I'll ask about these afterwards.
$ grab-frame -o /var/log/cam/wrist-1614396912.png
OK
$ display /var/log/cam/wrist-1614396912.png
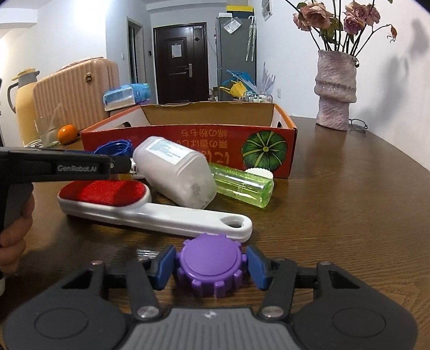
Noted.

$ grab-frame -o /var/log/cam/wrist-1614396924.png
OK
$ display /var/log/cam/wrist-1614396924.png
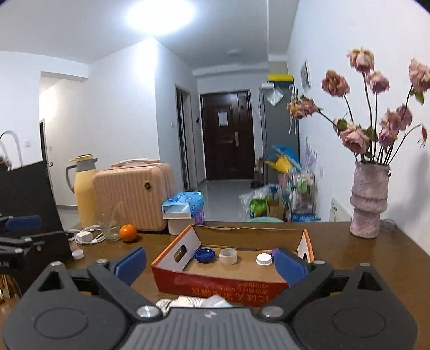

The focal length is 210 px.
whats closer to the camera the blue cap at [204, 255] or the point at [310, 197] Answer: blue cap at [204, 255]
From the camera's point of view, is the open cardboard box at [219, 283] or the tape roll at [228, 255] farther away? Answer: tape roll
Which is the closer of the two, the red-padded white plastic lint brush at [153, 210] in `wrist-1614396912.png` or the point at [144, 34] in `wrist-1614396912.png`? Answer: red-padded white plastic lint brush at [153, 210] in `wrist-1614396912.png`
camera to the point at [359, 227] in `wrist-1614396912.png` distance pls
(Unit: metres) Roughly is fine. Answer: 0.18
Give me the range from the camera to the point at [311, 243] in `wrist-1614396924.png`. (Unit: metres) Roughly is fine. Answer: 0.57
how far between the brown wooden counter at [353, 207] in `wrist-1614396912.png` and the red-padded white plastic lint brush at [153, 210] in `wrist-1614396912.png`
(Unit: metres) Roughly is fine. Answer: 0.22
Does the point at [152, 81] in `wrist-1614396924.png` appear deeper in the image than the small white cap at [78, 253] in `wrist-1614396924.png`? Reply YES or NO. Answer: YES.
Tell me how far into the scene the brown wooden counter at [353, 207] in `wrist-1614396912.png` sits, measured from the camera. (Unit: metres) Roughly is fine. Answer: 0.21
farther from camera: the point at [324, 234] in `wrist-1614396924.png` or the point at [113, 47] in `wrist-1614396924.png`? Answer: point at [113, 47] in `wrist-1614396924.png`
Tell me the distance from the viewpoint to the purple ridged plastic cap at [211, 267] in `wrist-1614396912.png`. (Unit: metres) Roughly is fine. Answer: 0.12
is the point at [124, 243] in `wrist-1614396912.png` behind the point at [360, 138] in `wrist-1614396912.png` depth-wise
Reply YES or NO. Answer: NO.
